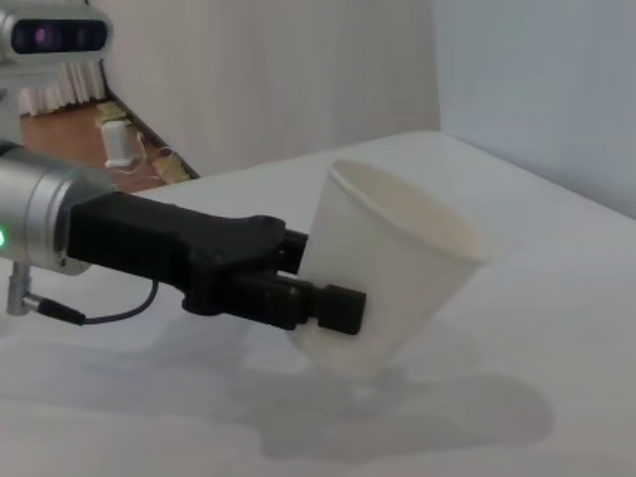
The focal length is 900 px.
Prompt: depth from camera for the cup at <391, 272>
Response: Around 0.385 metres.

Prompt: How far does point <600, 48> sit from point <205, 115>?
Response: Just about 1.498 metres.

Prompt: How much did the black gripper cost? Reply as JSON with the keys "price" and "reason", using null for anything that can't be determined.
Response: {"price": null, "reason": "The photo can't show what the gripper cost."}

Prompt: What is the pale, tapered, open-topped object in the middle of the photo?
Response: It is a cup.

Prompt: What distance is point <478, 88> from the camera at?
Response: Roughly 0.834 metres from the viewpoint.

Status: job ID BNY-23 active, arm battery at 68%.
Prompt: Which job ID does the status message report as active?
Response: The active job ID is BNY-23.

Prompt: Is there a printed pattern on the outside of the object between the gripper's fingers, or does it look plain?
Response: It looks plain, with no visible printed pattern.

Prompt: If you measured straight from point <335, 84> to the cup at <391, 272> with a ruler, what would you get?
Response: Close to 0.969 metres.

